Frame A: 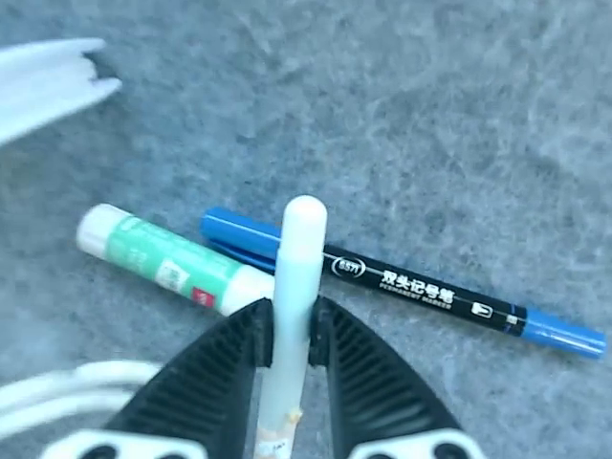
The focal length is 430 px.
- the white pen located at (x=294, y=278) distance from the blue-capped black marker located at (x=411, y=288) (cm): 4.5
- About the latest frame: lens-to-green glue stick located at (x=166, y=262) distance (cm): 15.0
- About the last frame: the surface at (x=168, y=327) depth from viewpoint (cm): 17.0
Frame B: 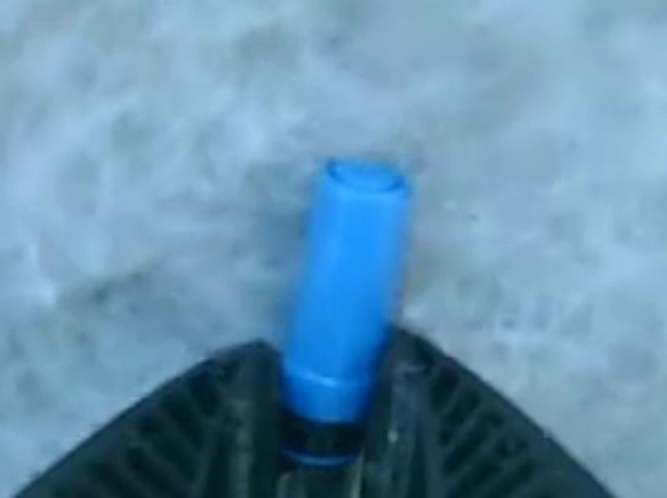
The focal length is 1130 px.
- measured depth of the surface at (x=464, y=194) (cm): 11.2
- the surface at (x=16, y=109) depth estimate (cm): 10.8
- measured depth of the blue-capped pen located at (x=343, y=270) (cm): 11.1
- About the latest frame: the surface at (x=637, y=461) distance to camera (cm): 12.8
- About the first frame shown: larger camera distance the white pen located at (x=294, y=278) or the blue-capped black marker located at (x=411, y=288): blue-capped black marker
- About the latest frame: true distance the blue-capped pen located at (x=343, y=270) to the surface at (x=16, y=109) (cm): 3.5
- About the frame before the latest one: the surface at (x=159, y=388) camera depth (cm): 8.9
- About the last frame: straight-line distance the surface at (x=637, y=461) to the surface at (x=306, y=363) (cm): 4.1
